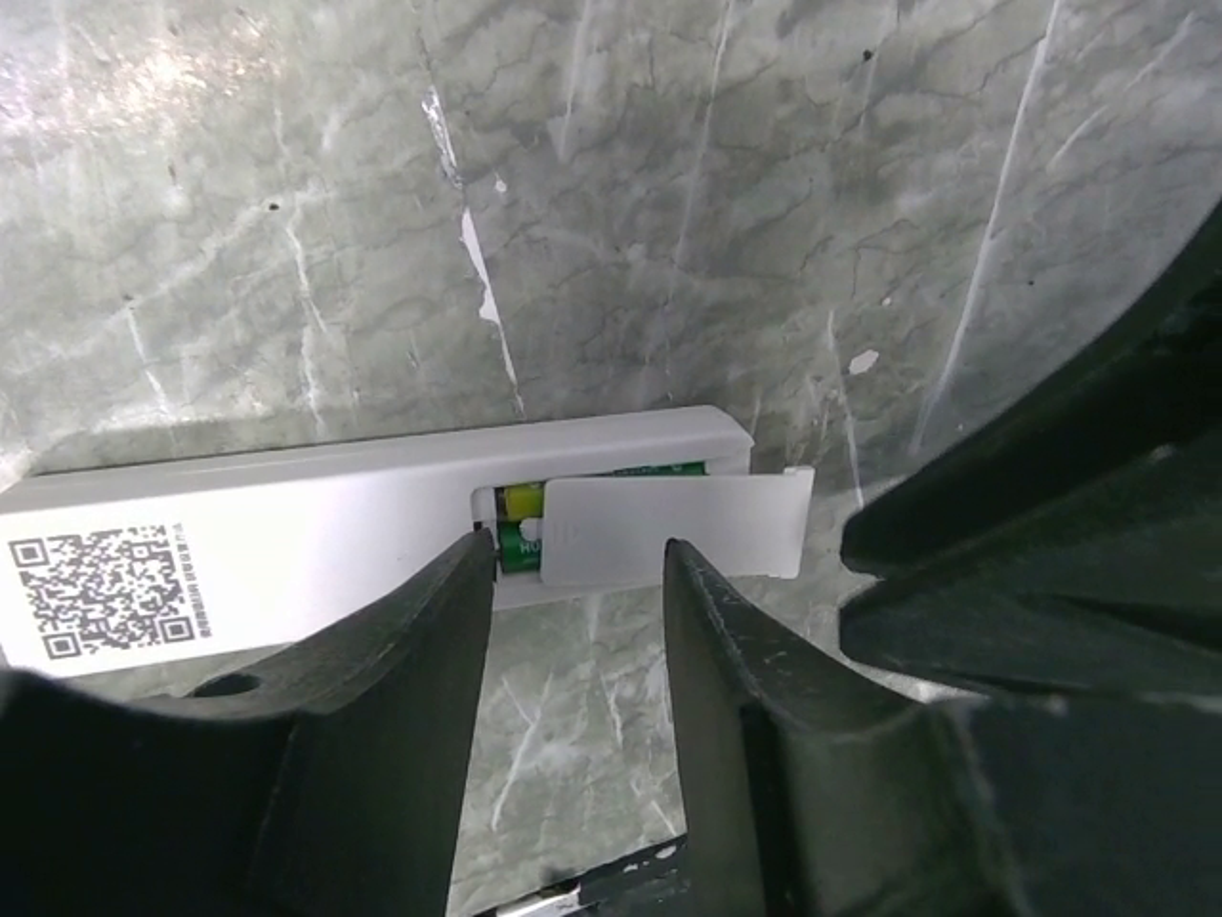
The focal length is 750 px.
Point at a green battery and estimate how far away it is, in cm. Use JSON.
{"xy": [520, 554], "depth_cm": 15.7}
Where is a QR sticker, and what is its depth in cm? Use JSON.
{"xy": [117, 587], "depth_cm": 13.6}
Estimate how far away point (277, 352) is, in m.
0.15
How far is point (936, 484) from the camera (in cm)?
15.7
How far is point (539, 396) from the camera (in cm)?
16.6
